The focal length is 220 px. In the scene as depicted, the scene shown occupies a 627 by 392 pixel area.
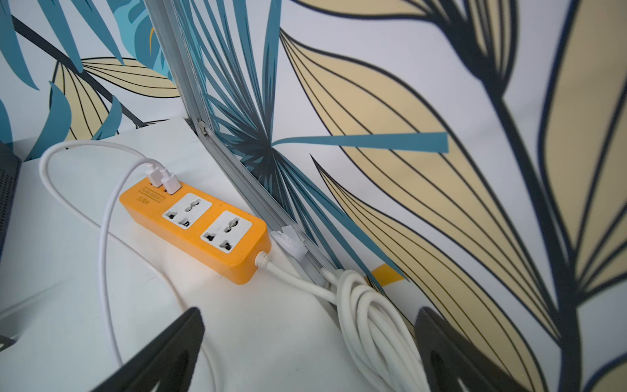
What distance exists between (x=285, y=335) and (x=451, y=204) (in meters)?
0.149

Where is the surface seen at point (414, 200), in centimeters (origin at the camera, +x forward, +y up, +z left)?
(13.8, -0.4, -6.6)

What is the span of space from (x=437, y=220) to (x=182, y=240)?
8.08 inches

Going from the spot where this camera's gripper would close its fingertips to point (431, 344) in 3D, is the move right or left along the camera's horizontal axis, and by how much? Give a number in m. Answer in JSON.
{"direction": "right", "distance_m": 0.047}

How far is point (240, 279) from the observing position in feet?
0.644

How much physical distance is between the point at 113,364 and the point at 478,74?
0.905 ft

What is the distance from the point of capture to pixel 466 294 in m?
0.135

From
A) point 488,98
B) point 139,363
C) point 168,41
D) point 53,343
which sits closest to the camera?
point 139,363

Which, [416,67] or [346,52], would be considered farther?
[346,52]

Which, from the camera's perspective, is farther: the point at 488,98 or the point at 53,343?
the point at 53,343

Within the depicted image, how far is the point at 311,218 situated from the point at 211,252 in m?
0.114

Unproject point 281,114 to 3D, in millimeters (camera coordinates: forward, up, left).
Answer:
(222, 74, 26)

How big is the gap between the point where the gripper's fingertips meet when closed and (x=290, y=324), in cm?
10.0

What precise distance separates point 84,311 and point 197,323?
178mm

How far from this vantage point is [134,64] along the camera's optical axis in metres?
0.375

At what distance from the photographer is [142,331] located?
0.575 feet

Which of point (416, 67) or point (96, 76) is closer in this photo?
point (416, 67)

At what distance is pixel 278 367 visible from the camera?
160 millimetres

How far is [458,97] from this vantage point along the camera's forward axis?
96 millimetres

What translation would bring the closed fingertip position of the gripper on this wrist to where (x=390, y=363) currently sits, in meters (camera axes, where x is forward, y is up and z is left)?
(0.053, -0.057, -0.055)

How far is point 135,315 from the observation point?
0.602 ft

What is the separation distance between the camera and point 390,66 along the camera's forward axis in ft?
0.377

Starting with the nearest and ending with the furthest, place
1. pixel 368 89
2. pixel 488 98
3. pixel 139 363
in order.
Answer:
1. pixel 139 363
2. pixel 488 98
3. pixel 368 89

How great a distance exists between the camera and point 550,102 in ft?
0.249

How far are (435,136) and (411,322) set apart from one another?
5.82 inches

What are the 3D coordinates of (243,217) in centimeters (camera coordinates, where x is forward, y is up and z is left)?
(21.1, -2.2, 6.2)

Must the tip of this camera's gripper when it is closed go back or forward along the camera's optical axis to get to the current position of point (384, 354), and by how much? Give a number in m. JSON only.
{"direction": "forward", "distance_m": 0.057}
